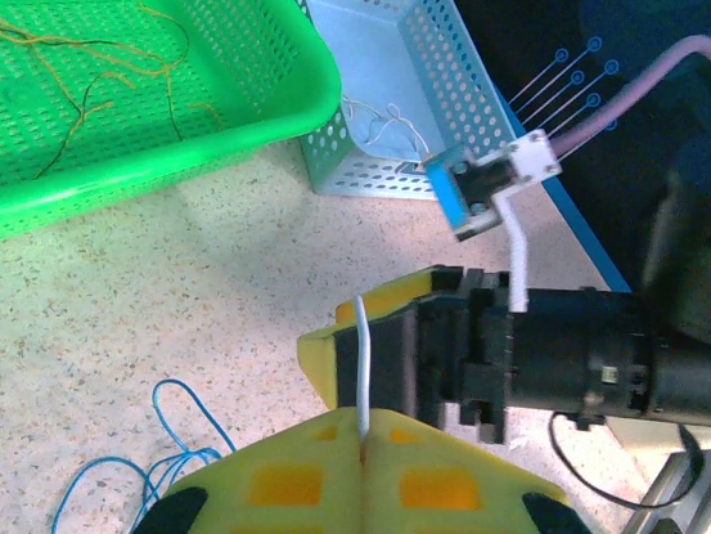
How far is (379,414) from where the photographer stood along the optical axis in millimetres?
87

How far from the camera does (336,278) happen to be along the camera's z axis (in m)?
0.417

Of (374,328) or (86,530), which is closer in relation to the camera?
(374,328)

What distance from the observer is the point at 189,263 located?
14.06 inches

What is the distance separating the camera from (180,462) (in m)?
0.296

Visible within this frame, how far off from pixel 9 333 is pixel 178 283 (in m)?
0.101

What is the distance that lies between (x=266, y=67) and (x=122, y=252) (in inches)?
7.42

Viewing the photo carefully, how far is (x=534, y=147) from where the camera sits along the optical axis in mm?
197

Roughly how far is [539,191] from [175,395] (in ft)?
1.667

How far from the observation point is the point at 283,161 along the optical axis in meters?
0.443

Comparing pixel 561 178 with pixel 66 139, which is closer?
pixel 66 139

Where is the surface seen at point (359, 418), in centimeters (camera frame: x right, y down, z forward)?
(0.1, 2.6, 8.5)

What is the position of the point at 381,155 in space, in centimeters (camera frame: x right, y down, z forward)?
(2.0, -8.6, 38.4)

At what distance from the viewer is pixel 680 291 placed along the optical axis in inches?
6.88

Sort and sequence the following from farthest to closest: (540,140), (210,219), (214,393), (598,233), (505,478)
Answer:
(598,233) → (210,219) → (214,393) → (540,140) → (505,478)

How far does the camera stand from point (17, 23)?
0.363 metres

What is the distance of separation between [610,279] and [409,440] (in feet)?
2.134

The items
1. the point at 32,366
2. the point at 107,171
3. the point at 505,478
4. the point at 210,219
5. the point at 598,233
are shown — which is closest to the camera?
the point at 505,478

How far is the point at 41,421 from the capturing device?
274 mm

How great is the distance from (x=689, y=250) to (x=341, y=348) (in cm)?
13.2

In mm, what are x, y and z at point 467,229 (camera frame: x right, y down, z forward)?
(49, -16, 219)

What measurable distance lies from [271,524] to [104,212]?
33.3cm

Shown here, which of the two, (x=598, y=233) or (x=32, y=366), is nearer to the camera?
(x=32, y=366)
